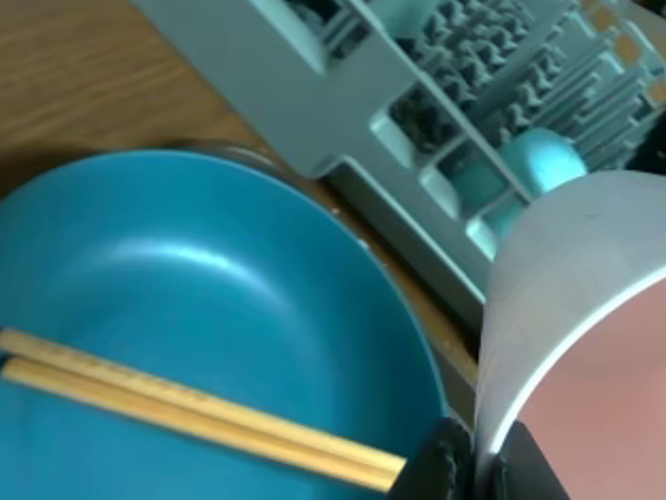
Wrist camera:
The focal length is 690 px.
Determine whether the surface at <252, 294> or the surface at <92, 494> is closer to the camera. The surface at <92, 494>.
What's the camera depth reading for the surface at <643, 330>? 14.1 cm.
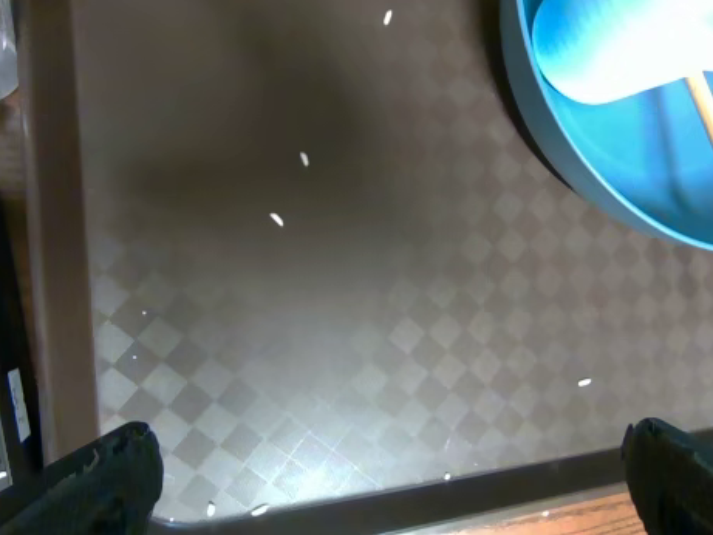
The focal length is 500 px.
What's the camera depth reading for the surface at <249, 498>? 20.0 cm.
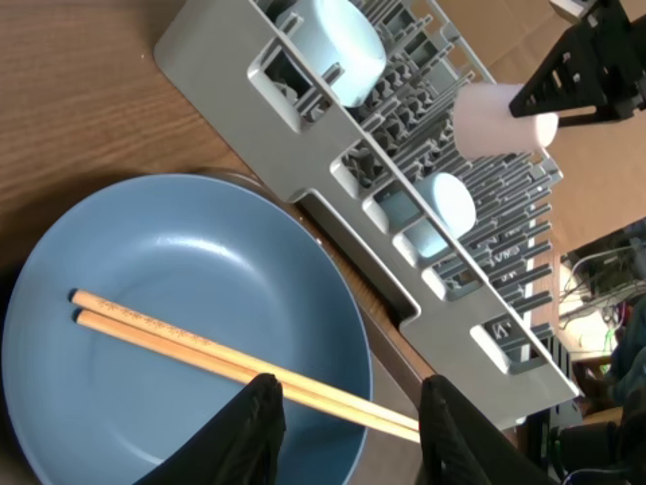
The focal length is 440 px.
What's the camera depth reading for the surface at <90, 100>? 30.7 cm.
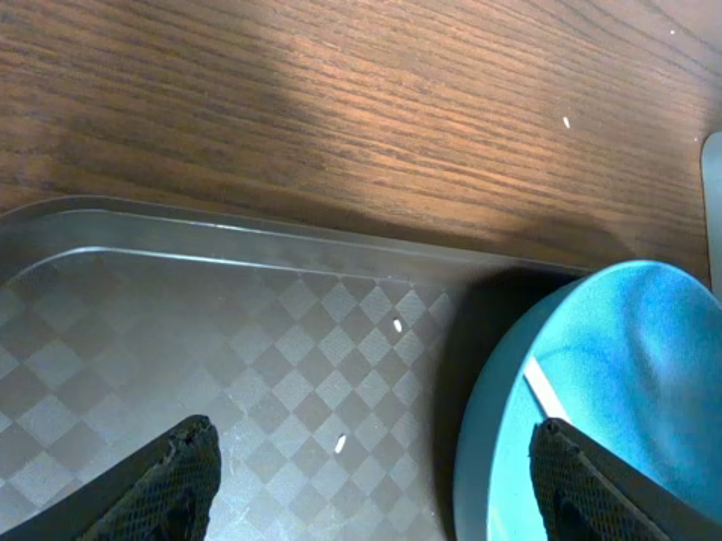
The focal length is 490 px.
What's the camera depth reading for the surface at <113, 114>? 17.2 cm.
